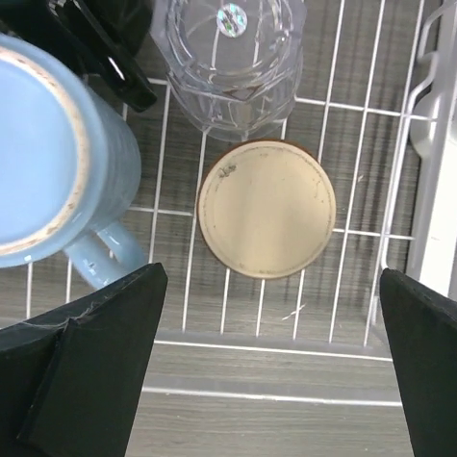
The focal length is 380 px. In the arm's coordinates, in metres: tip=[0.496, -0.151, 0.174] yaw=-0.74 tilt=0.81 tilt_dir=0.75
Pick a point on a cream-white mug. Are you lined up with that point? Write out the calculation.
Cream-white mug: pixel (266, 209)
Going straight down, the gripper lands at: (266, 263)
Gap right in the image ~ 0.000 m
Gap up in the image ~ 0.025 m
Image right, in the arm's axes = (cos(yaw), sin(yaw)) = (cos(-0.74), sin(-0.74)) = (0.738, -0.674)
Image up, in the arm's axes = (-sin(yaw), cos(yaw)) = (0.674, 0.738)
Move = gap right * image right + gap up * image up = 0.000 * (0.738, -0.674) + 0.025 * (0.674, 0.738) = (0.017, 0.018) m
Target = tip + move = (0.496, -0.151) + (0.017, 0.018) = (0.513, -0.133) m
Length of the move = sqrt(0.017**2 + 0.018**2) = 0.025 m
Lined up (within 0.02 m)? 0.025 >= 0.02, so no
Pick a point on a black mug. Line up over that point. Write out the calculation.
Black mug: pixel (94, 38)
Going straight down, the gripper lands at: (266, 263)
Gap right in the image ~ -0.082 m
Gap up in the image ~ 0.106 m
Image right, in the arm's axes = (cos(yaw), sin(yaw)) = (cos(-0.74), sin(-0.74)) = (0.738, -0.674)
Image up, in the arm's axes = (-sin(yaw), cos(yaw)) = (0.674, 0.738)
Move = gap right * image right + gap up * image up = -0.082 * (0.738, -0.674) + 0.106 * (0.674, 0.738) = (0.011, 0.133) m
Target = tip + move = (0.496, -0.151) + (0.011, 0.133) = (0.507, -0.018) m
Length of the move = sqrt(0.011**2 + 0.133**2) = 0.133 m
Lined up already (within 0.02 m)? 0.133 >= 0.02, so no
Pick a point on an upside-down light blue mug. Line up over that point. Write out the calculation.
Upside-down light blue mug: pixel (27, 144)
Going straight down, the gripper lands at: (266, 263)
Gap right in the image ~ -0.105 m
Gap up in the image ~ 0.053 m
Image right, in the arm's axes = (cos(yaw), sin(yaw)) = (cos(-0.74), sin(-0.74)) = (0.738, -0.674)
Image up, in the arm's axes = (-sin(yaw), cos(yaw)) = (0.674, 0.738)
Move = gap right * image right + gap up * image up = -0.105 * (0.738, -0.674) + 0.053 * (0.674, 0.738) = (-0.042, 0.110) m
Target = tip + move = (0.496, -0.151) + (-0.042, 0.110) = (0.454, -0.041) m
Length of the move = sqrt((-0.042)**2 + 0.110**2) = 0.118 m
Lined up already (within 0.02 m)? 0.118 >= 0.02, so no
